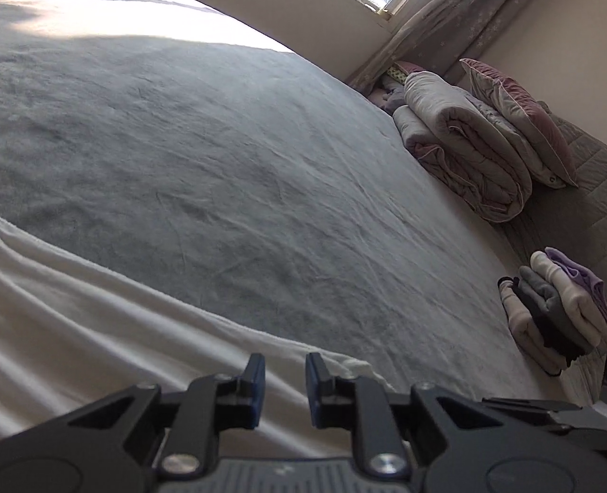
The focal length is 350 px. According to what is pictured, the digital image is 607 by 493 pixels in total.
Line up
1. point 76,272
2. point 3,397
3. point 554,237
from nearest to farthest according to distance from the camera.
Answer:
point 3,397 → point 76,272 → point 554,237

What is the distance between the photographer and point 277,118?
531mm

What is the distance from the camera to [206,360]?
6.12 inches

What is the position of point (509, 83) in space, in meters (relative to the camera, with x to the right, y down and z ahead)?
(0.806, -0.650, 1.109)

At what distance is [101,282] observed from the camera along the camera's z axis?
0.497 feet

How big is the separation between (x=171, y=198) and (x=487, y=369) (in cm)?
40.8

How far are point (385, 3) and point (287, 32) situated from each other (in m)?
0.781

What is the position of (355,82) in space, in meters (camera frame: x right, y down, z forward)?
(0.365, -1.125, 2.218)

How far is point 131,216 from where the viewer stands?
0.214m

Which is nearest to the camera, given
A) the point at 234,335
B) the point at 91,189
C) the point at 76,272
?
the point at 76,272

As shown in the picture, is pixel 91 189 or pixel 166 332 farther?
pixel 91 189

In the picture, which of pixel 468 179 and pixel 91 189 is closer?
pixel 91 189

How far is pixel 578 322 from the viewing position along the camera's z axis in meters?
0.499

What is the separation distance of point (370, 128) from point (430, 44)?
5.638ft

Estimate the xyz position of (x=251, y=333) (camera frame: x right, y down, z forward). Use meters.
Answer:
(-0.028, 0.047, 0.186)

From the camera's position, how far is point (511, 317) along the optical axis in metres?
0.578

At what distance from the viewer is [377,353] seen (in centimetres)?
27.4

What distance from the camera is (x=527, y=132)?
100.5 centimetres

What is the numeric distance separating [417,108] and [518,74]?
128.2 cm

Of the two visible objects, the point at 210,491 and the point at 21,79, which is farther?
the point at 21,79

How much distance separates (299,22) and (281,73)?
1.672 metres

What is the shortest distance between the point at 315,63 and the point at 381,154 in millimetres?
1820

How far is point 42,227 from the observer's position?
0.161m
